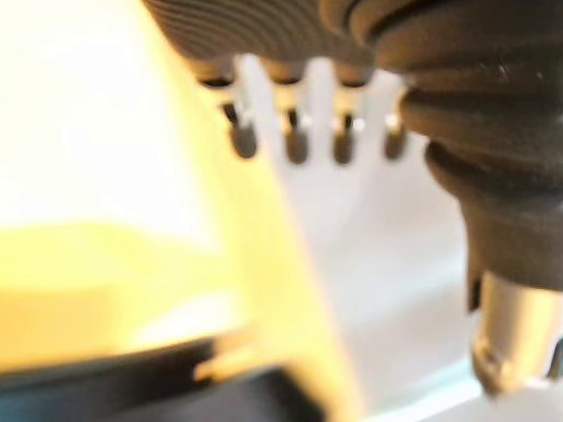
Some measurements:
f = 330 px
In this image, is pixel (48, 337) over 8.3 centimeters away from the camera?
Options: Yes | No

Yes

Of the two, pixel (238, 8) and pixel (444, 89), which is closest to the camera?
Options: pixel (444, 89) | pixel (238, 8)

pixel (444, 89)

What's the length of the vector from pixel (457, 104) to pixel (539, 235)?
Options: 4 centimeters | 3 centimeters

3 centimeters

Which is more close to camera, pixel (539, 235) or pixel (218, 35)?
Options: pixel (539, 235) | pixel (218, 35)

pixel (539, 235)

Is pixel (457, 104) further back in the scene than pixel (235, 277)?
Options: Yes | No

No

